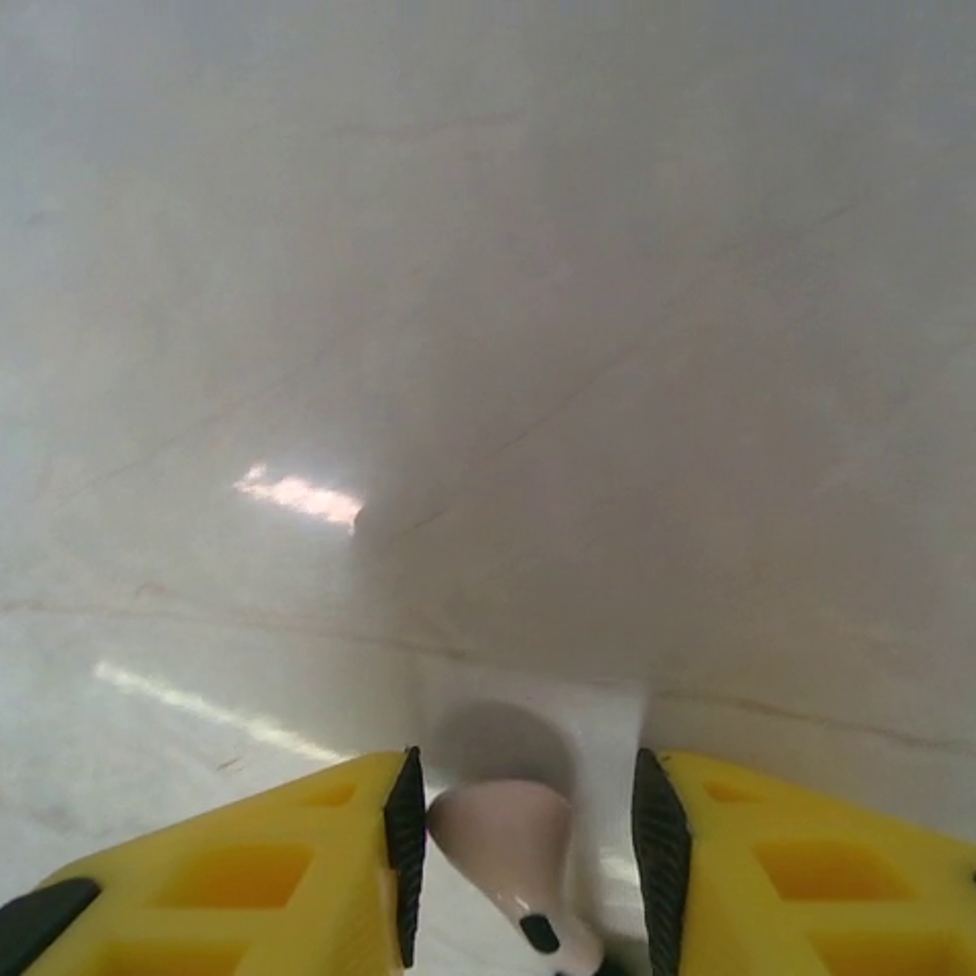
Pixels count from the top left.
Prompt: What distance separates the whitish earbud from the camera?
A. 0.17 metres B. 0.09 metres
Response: B

